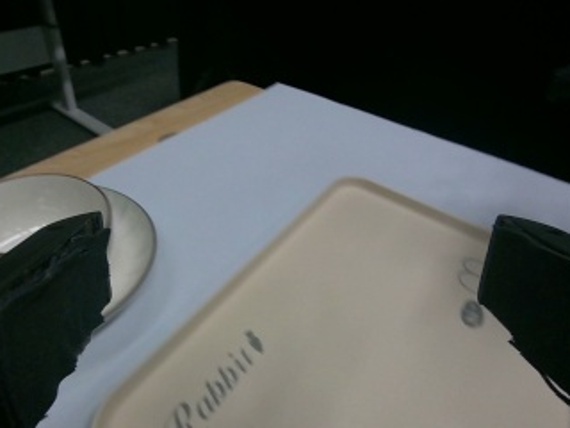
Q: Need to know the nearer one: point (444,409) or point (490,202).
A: Point (444,409)
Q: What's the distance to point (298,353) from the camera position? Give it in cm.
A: Approximately 29.2 cm
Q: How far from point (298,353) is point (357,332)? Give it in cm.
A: Approximately 5.3 cm
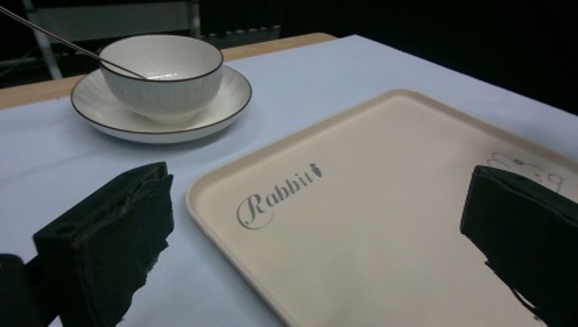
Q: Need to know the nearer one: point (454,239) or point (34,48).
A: Point (454,239)
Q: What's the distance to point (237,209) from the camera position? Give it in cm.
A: Approximately 24.0 cm
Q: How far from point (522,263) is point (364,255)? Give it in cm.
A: Approximately 15.6 cm
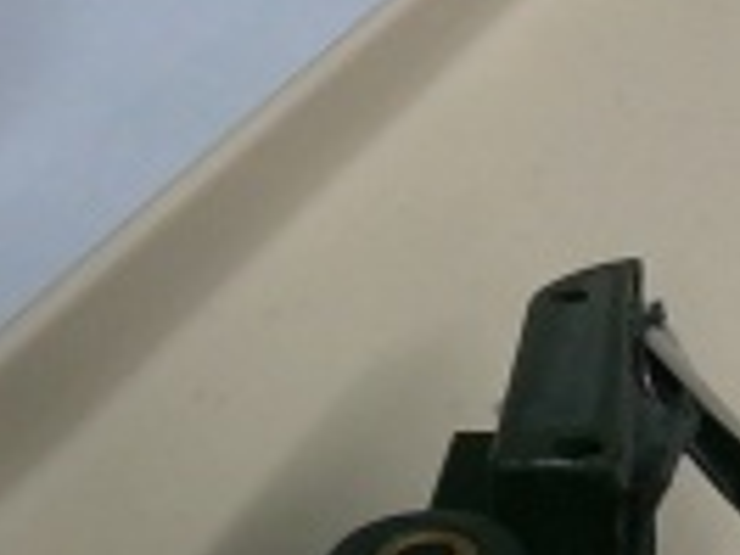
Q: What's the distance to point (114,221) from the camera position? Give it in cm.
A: Approximately 14.9 cm
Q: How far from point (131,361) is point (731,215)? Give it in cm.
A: Approximately 8.0 cm
